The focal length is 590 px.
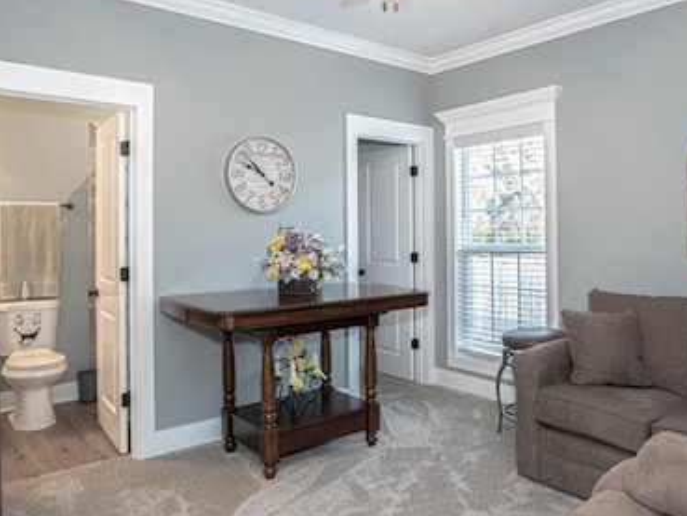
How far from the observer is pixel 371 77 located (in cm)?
453

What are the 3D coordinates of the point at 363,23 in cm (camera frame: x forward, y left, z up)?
(399, -15, 162)

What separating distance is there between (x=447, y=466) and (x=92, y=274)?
3374 millimetres

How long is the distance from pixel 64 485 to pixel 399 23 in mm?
3404

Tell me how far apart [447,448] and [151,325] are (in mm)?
1902

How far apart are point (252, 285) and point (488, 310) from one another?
182 cm

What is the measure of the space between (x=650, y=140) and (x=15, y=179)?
4.62 m

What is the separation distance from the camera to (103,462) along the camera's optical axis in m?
3.59

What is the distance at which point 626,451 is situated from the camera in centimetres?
256

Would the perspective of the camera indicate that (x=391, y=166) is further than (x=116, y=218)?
Yes

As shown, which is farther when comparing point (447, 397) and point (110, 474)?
point (447, 397)

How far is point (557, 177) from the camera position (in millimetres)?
3926

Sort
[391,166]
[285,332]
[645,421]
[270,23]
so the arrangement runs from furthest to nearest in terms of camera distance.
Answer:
[391,166]
[270,23]
[285,332]
[645,421]

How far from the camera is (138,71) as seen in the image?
356 cm

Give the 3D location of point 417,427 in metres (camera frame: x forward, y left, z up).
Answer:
(3.90, -0.51, -1.12)

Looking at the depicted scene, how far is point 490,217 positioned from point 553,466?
2.08m

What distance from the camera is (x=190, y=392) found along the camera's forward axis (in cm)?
381

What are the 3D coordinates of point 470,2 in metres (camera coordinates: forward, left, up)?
(3.54, -0.80, 1.60)

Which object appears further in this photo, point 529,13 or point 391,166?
point 391,166

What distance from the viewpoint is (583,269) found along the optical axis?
3.81m

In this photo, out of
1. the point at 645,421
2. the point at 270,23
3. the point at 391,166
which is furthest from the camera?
the point at 391,166

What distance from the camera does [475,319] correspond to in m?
4.62

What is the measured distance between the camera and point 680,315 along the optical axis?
2900 millimetres
